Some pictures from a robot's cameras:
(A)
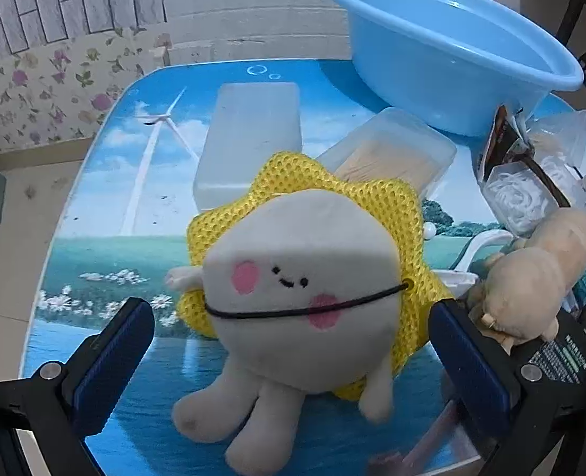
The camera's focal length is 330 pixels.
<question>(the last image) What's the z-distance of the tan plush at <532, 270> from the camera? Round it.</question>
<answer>Approximately 5 inches.</answer>
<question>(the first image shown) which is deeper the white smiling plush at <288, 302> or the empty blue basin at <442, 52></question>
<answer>the empty blue basin</answer>
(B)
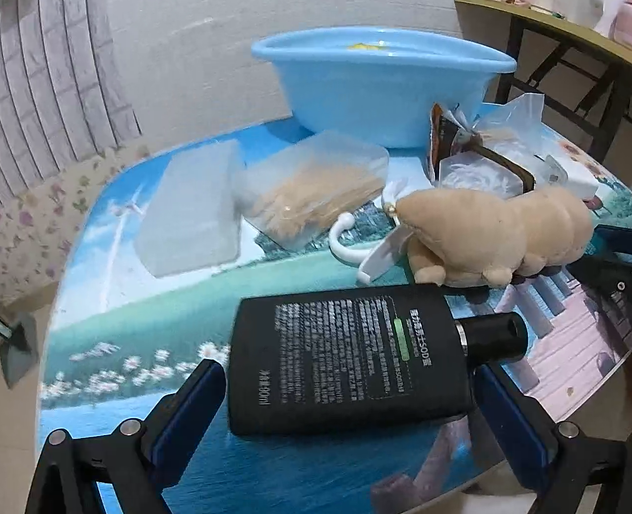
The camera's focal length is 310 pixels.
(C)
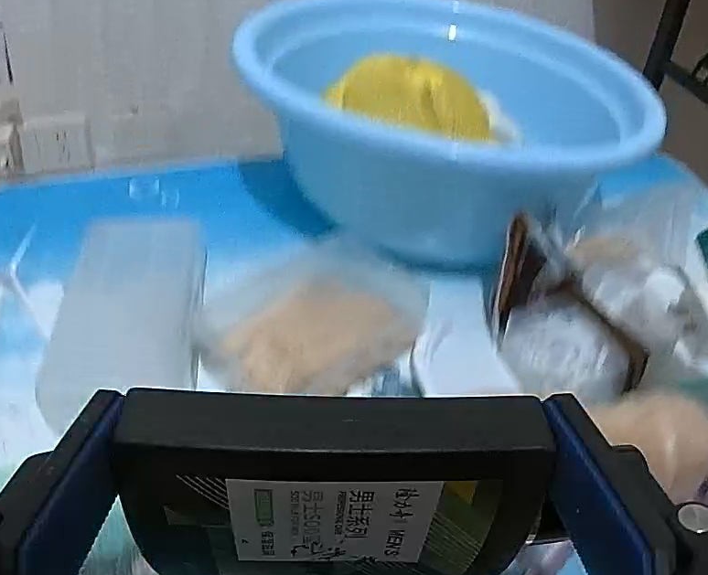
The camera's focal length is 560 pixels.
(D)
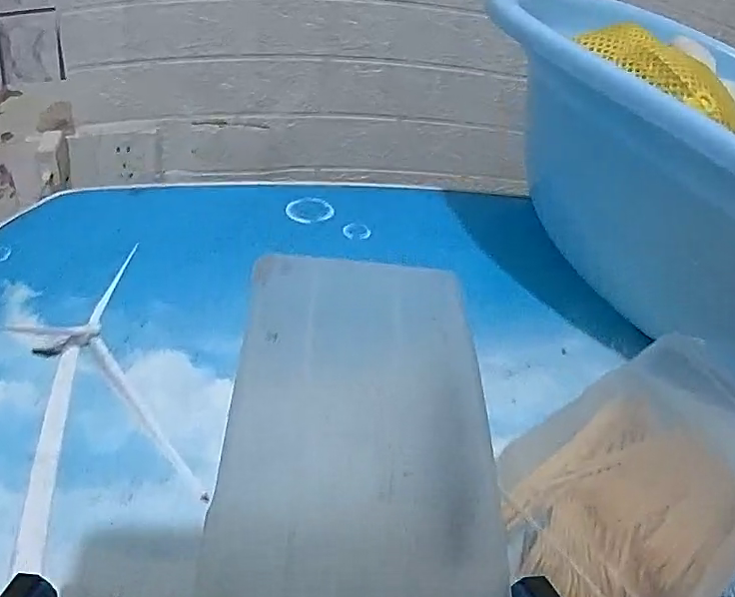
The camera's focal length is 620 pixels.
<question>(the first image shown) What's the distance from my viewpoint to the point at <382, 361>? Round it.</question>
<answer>4 inches from the camera.</answer>
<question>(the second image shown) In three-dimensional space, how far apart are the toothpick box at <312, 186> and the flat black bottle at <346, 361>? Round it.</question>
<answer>Roughly 5 inches.</answer>
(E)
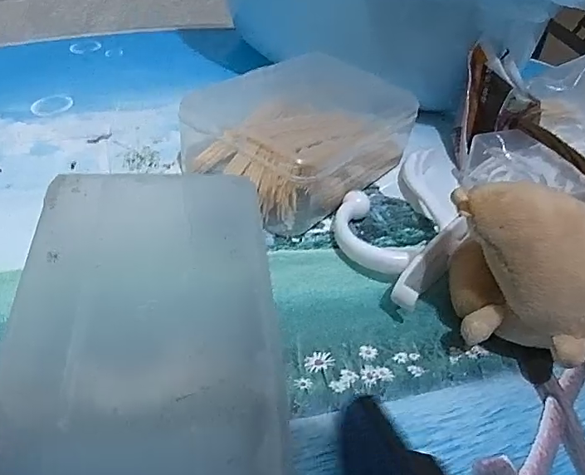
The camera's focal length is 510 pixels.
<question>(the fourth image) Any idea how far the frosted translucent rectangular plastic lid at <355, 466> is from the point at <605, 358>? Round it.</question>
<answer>About 5 inches apart.</answer>
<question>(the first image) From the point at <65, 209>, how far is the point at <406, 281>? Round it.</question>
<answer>9 inches</answer>
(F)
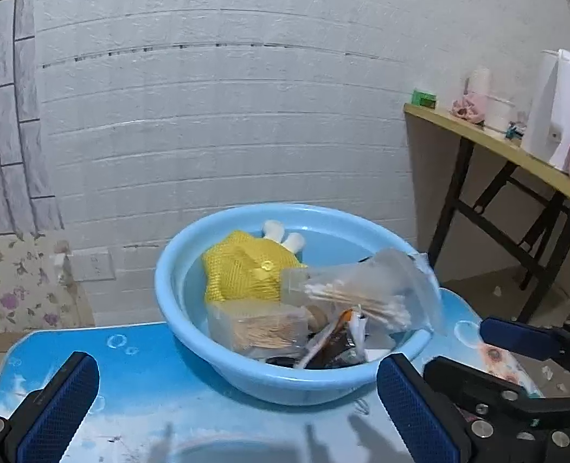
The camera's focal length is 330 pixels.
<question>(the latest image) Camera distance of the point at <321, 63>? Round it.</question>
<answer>27 inches, roughly.</answer>
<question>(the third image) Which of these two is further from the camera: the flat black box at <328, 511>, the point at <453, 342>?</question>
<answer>That would be the point at <453, 342>.</answer>
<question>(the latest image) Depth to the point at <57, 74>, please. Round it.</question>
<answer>Looks like 20 inches.</answer>
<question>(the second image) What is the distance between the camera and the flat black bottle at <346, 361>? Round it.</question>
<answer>The camera is 4 inches from the flat black bottle at <346, 361>.</answer>
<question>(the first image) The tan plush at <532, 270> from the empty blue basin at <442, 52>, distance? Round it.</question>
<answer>roughly 5 inches</answer>
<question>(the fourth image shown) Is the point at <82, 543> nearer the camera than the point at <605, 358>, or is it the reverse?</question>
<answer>The point at <82, 543> is closer to the camera.</answer>
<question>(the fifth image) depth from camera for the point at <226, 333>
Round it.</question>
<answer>Roughly 4 inches.</answer>
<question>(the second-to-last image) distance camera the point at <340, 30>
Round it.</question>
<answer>Its depth is about 9 inches.</answer>
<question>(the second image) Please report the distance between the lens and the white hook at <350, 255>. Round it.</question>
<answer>Close to 6 inches.</answer>
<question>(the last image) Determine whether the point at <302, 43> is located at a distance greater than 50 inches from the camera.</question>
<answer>No.</answer>
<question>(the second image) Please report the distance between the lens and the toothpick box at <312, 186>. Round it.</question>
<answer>Looks like 8 inches.</answer>
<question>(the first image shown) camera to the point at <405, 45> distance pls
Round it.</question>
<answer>It's about 7 inches away.</answer>
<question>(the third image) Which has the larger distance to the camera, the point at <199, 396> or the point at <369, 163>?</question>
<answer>That's the point at <369, 163>.</answer>
